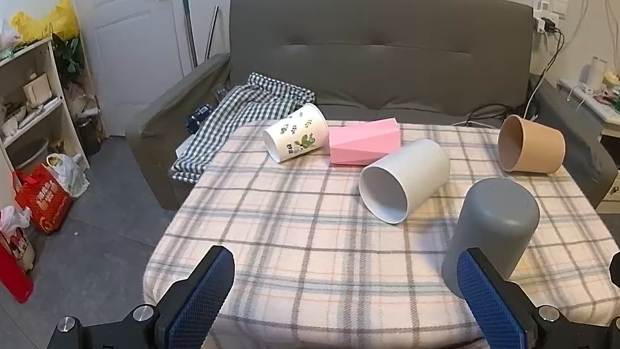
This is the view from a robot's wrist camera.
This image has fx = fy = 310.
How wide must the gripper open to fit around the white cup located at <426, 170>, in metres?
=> Probably around 0.067 metres.
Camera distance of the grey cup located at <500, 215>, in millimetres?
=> Approximately 209 millimetres.
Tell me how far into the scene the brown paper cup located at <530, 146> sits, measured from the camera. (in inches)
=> The depth is 14.7 inches.
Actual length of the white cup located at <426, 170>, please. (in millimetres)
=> 115 millimetres, roughly.
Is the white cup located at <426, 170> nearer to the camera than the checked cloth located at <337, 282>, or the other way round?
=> The checked cloth is nearer.
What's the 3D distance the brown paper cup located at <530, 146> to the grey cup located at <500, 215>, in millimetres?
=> Approximately 230 millimetres.
